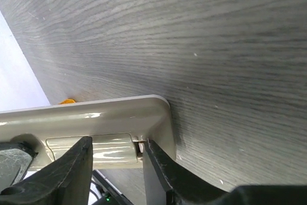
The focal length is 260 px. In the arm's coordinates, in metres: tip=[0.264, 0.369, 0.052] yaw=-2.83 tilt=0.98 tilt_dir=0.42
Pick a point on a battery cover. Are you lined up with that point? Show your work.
Battery cover: at (110, 150)
Going straight down, the gripper lands at: (121, 140)
Offset right in the image ≈ -0.002 m
Offset up in the image ≈ -0.010 m
Image right, in the arm's axes = (cos(yaw), sin(yaw)) = (cos(-2.83), sin(-2.83)) = (-0.952, -0.307)
Image up, in the arm's axes = (-sin(yaw), cos(yaw)) = (0.307, -0.952)
Move = offset right × image right + offset up × image up = -0.002 × (-0.952, -0.307) + (-0.010) × (0.307, -0.952) = (-0.001, 0.010) m
Target = tip + move = (0.264, 0.369) + (-0.001, 0.010) = (0.263, 0.379) m
Length of the move = √((-0.001)² + 0.010²) = 0.010 m
Lined up (within 0.02 m)? 0.010 < 0.02, so yes
